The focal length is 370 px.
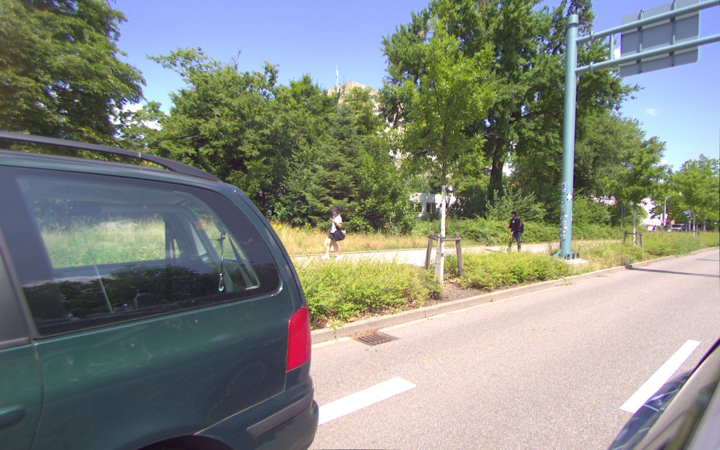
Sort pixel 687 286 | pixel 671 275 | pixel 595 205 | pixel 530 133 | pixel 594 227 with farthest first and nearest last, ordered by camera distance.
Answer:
pixel 595 205 → pixel 594 227 → pixel 530 133 → pixel 671 275 → pixel 687 286

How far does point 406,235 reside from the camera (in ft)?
64.0

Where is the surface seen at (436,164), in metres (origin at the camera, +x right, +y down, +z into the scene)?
(1.71, -1.14, 7.84)

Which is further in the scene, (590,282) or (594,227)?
(594,227)

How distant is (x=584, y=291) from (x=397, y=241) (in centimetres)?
879

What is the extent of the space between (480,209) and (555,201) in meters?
4.58

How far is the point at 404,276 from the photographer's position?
20.9 feet

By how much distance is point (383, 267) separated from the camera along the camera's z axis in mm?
6696

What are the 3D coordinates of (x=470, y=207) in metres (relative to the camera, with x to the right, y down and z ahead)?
(8.09, -0.91, 26.05)

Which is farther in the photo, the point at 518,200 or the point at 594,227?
the point at 594,227

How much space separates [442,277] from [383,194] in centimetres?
1404

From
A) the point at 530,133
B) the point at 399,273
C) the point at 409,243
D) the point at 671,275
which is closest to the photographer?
the point at 399,273

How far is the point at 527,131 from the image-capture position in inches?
871

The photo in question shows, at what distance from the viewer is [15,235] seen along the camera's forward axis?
112cm

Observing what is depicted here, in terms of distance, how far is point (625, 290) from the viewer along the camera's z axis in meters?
8.40

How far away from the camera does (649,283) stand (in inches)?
370

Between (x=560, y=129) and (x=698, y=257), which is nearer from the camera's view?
(x=698, y=257)

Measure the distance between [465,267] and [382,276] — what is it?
243cm

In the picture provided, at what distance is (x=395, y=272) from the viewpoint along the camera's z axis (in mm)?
6724

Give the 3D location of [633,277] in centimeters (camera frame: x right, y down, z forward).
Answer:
(770, 152, 1030)

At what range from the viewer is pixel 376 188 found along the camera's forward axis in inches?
724

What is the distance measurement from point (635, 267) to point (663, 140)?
2948 cm

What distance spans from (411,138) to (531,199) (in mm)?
17839
